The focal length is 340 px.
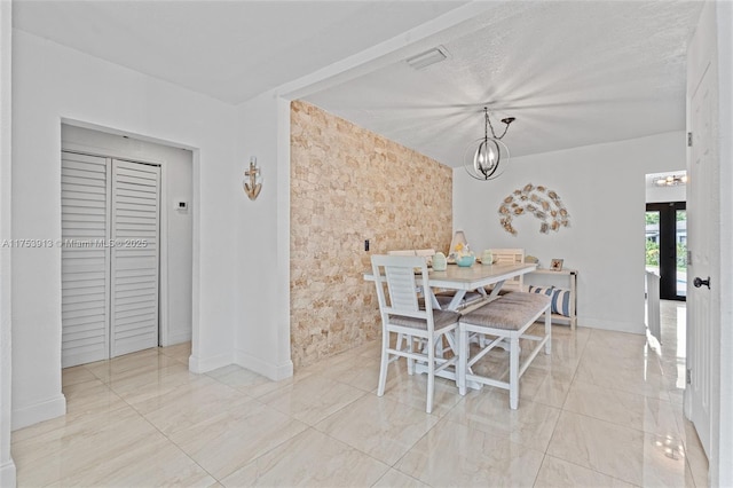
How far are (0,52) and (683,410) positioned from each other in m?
4.14

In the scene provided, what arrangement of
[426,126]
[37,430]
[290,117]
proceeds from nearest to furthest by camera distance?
1. [37,430]
2. [290,117]
3. [426,126]

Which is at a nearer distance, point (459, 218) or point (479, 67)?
point (479, 67)

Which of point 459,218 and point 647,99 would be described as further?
point 459,218

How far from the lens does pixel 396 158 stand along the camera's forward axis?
4.32 meters

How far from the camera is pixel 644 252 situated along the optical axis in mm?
4133

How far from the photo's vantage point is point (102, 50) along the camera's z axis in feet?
7.44

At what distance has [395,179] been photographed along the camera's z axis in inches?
169

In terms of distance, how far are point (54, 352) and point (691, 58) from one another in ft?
14.4

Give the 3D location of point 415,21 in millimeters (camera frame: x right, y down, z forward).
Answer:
(272, -1243, 1908)

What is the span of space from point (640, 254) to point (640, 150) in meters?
1.26

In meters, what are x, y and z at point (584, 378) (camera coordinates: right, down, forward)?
(1.75, 1.08, 2.75)

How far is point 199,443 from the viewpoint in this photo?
189 cm

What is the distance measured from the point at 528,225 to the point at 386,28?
12.7 feet

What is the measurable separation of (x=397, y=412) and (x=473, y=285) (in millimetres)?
963

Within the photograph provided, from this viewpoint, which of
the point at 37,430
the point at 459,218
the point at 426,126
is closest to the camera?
the point at 37,430

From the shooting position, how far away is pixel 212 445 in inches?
74.0

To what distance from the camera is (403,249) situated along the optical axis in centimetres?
439

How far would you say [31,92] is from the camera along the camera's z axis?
82.5 inches

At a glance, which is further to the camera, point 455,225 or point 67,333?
point 455,225

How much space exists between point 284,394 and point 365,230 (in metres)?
1.87

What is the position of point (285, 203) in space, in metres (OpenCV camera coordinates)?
(-0.68, -0.34, 2.87)

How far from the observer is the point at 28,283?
208 centimetres
